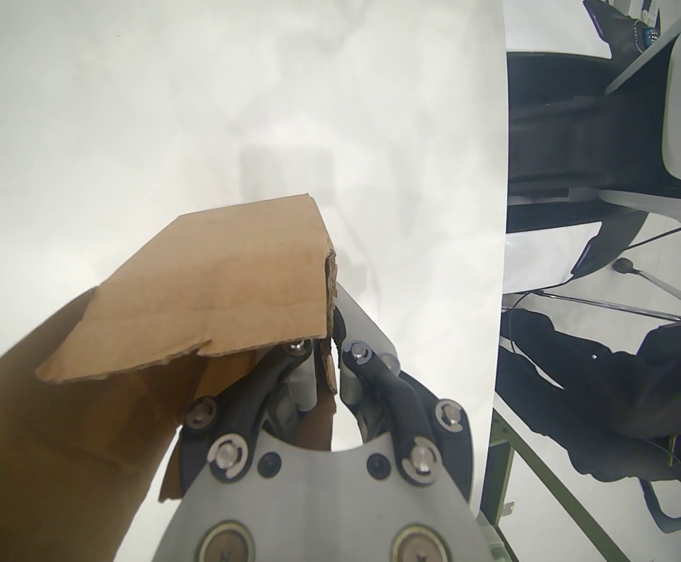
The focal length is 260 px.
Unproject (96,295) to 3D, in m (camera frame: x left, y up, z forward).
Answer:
(0.070, -0.003, 0.075)

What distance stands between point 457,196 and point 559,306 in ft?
3.862

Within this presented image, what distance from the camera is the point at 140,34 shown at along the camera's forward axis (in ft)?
0.487

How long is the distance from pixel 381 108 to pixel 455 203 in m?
0.096

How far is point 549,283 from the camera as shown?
556mm

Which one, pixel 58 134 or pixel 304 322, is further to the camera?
pixel 58 134

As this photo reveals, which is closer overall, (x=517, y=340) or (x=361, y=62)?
(x=361, y=62)

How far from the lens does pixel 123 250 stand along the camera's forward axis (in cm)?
18.3

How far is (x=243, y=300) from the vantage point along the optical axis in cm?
6.7

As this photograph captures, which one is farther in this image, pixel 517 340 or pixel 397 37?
pixel 517 340

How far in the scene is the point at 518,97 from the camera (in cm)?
46.3

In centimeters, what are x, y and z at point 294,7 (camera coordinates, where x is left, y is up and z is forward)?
(2.1, 18.6, 15.7)

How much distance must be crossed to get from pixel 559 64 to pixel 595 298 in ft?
3.433

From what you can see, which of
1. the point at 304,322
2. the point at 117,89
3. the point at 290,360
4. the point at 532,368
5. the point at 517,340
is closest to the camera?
the point at 304,322

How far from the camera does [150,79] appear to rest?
0.515 ft

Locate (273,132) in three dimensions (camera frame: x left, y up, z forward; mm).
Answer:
(37, 108, 177)

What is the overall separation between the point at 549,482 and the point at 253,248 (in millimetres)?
592

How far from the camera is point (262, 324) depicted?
0.061 m

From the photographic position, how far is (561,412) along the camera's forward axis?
587mm

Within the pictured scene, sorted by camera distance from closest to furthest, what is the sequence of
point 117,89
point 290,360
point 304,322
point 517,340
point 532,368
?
point 304,322 → point 290,360 → point 117,89 → point 532,368 → point 517,340

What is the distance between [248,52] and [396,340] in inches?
9.84

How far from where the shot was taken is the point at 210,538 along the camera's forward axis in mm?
45

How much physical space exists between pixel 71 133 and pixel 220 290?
0.651ft
